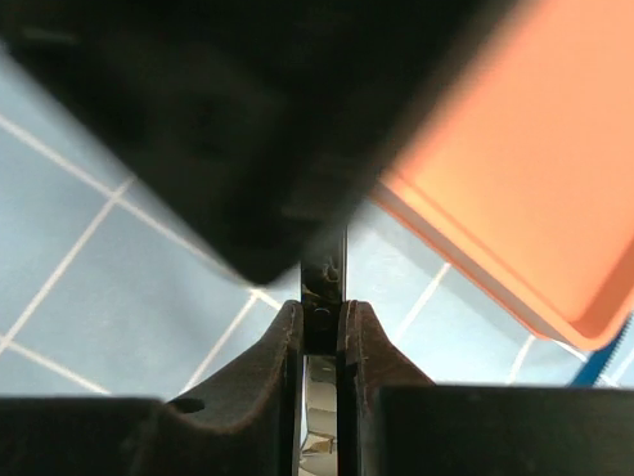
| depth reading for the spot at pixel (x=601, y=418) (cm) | 3 |
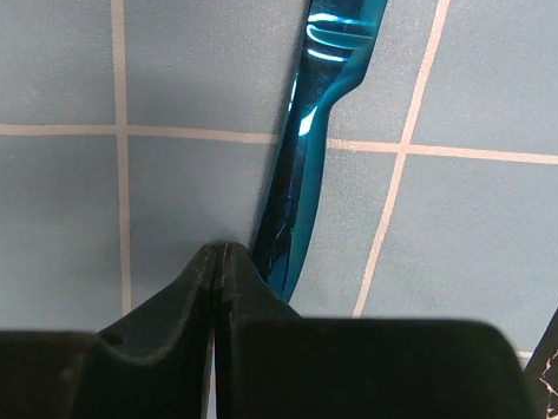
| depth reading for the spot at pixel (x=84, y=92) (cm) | 12 |
